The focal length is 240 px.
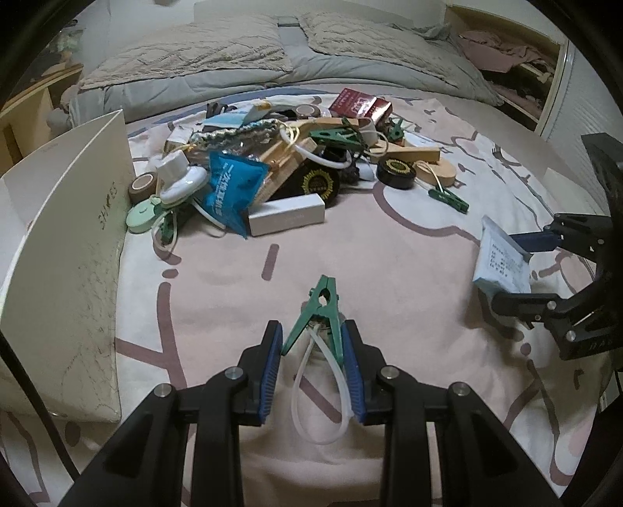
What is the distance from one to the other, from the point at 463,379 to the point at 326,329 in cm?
9.8

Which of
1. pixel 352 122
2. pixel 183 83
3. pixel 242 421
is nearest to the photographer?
pixel 242 421

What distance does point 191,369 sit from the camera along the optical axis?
0.401 ft

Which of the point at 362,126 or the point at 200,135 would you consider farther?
the point at 362,126

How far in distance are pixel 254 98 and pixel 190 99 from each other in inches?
9.99

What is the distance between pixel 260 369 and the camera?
3.19 inches

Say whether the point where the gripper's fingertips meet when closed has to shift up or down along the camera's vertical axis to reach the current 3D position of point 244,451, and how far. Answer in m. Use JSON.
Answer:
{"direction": "down", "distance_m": 0.062}

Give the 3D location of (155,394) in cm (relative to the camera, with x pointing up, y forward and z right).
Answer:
(-4.3, 6.1, -5.2)

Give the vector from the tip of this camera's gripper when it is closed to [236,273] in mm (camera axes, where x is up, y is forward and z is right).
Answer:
(31, 33, -51)

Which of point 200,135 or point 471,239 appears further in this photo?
point 471,239

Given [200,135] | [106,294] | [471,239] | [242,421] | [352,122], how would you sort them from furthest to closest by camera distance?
[352,122] → [471,239] → [200,135] → [106,294] → [242,421]

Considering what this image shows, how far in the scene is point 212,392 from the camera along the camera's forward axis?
0.066m

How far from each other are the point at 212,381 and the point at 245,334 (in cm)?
6.6

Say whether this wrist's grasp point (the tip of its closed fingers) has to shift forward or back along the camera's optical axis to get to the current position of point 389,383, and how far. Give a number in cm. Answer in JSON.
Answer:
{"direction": "back", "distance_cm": 6.0}

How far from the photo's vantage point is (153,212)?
19.5cm

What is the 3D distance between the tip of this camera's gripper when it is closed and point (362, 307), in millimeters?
40

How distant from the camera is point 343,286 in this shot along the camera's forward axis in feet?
0.522

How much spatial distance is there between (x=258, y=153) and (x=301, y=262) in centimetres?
10.8

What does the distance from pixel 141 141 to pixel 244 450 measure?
17.45 inches

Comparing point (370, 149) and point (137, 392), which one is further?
point (370, 149)

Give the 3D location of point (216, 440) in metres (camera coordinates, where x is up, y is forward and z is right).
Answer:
(-0.045, 0.048, -0.024)

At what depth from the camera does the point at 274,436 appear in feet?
0.337

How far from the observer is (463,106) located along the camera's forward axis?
0.588m

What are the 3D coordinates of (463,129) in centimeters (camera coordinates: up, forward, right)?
(29.8, 37.5, 33.4)

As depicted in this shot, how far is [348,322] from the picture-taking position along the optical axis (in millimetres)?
111

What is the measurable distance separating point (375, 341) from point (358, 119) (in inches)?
10.37

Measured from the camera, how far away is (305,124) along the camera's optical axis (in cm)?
19.2
